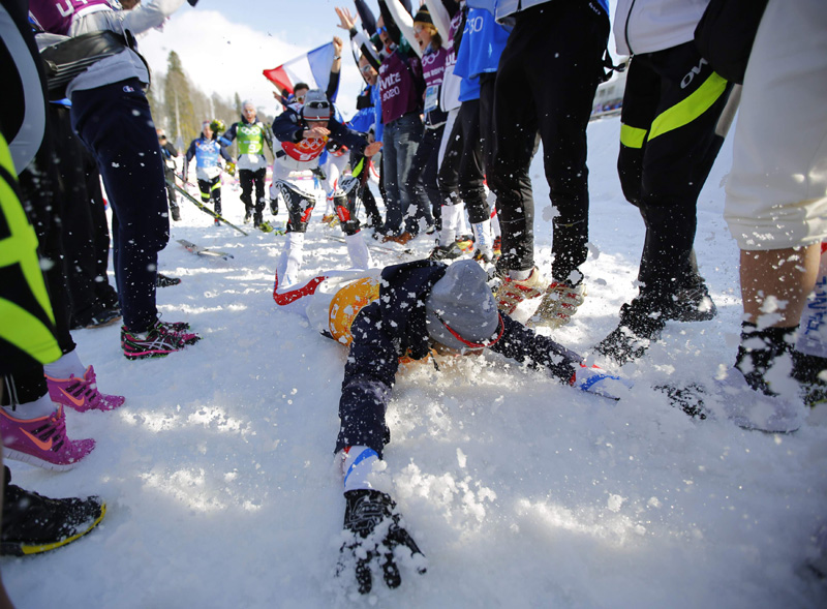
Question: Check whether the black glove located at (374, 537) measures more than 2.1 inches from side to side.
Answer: yep

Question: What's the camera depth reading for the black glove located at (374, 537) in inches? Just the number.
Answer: 33.9

